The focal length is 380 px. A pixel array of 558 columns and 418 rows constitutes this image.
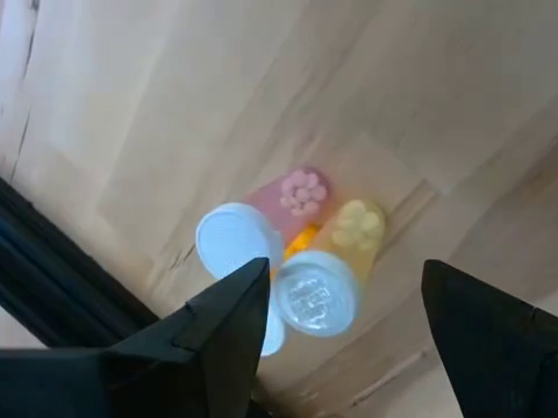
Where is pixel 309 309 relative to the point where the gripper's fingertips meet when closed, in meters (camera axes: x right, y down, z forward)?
(-0.012, 0.010, 0.005)

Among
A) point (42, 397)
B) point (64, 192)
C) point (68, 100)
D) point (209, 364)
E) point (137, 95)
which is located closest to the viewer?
point (42, 397)

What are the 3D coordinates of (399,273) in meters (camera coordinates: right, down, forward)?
(0.056, 0.030, 0.168)

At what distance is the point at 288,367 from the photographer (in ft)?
0.720

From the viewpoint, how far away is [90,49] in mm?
195

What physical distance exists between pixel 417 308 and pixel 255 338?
0.110 meters

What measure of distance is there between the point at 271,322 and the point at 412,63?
4.13 inches

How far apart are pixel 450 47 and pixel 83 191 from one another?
0.212 meters

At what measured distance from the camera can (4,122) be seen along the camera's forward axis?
24.1 cm

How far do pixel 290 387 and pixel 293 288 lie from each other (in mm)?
139

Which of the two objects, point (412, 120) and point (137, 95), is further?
point (137, 95)

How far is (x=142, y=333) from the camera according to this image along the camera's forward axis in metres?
0.066

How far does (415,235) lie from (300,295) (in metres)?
0.071

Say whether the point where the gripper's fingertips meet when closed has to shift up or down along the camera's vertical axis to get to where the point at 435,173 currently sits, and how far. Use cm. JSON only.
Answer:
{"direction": "up", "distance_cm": 3.4}

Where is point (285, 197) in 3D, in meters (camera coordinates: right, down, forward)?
(0.003, -0.005, 0.168)

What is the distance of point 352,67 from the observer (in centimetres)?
14.5

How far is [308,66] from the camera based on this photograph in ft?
0.500

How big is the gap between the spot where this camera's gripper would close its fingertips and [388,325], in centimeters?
8.9

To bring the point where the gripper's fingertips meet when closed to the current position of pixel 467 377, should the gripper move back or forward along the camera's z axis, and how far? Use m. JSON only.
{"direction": "back", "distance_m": 0.032}

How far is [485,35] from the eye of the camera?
0.400 feet

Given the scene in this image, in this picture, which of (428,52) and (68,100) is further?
(68,100)

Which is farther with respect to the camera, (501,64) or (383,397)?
(383,397)

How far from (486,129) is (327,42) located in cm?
6.9

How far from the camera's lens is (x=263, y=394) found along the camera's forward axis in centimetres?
23.6

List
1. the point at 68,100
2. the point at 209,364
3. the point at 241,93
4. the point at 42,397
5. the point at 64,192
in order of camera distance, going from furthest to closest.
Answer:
the point at 64,192, the point at 68,100, the point at 241,93, the point at 209,364, the point at 42,397

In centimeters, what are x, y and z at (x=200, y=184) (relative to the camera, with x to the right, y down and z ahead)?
(-3.9, -1.3, 19.8)

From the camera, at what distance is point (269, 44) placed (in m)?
0.156
